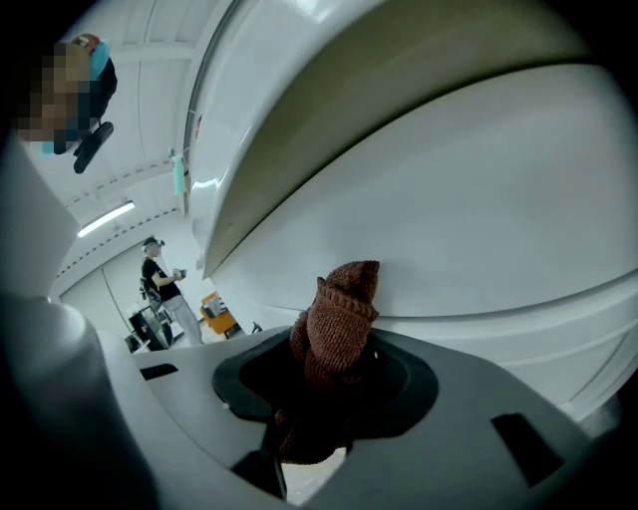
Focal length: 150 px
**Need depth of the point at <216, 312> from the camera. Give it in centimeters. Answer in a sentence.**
Seen from the camera, the point at <216, 312> lies at a depth of 143.5 cm.

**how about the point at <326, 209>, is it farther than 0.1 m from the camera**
No.

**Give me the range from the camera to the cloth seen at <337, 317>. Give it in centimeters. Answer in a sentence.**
The cloth seen at <337, 317> has a depth from the camera of 7.6 cm.

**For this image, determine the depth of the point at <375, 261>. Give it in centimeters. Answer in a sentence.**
From the lens, the point at <375, 261> is about 6.9 cm away.

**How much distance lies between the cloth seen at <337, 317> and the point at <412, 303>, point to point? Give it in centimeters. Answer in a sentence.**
The 3D distance between the cloth seen at <337, 317> and the point at <412, 303> comes to 3.9 cm.

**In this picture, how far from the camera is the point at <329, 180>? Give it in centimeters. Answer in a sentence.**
In this image, the depth of the point at <329, 180> is roughly 6.3 cm.

